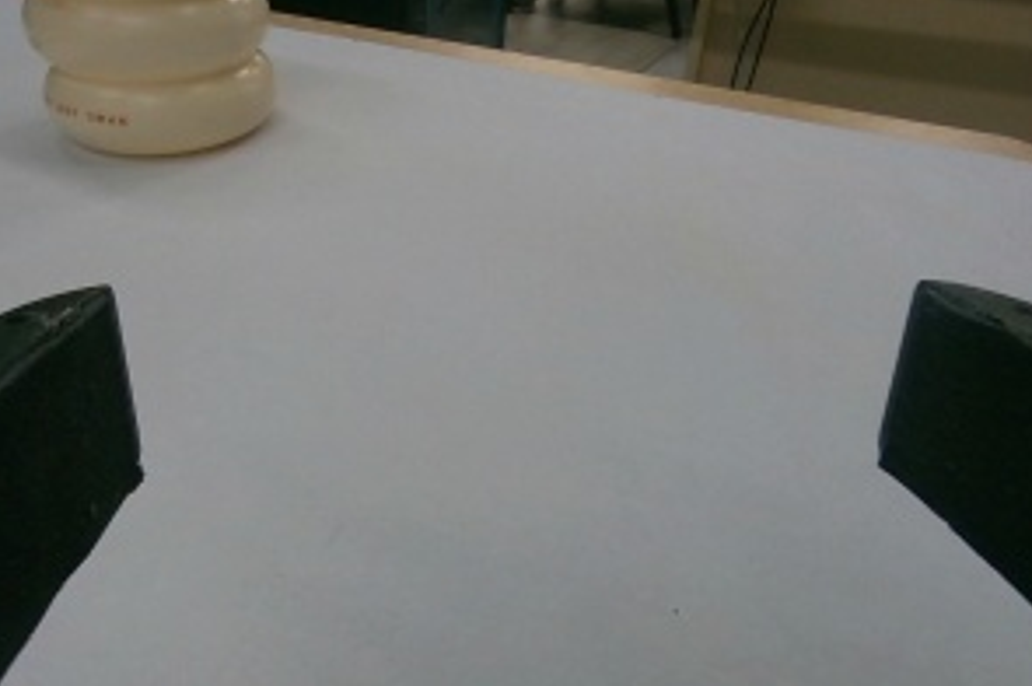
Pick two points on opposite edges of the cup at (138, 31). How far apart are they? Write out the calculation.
True size ≈ 9.5 cm
Edges: (26, 31), (264, 31)
Size in the image = 264 - 26 = 238 px
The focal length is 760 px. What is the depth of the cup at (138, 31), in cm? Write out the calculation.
Distance from the camera = focal length * true size / size in the image = 760 * 9.5 / 238 = 30.3 cm
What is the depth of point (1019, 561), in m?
0.08
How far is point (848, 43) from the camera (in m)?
1.35
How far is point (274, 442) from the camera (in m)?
0.19
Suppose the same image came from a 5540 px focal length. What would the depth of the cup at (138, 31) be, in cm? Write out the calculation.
Distance from the camera = focal length * true size / size in the image = 5540 * 9.5 / 238 = 221.1 cm
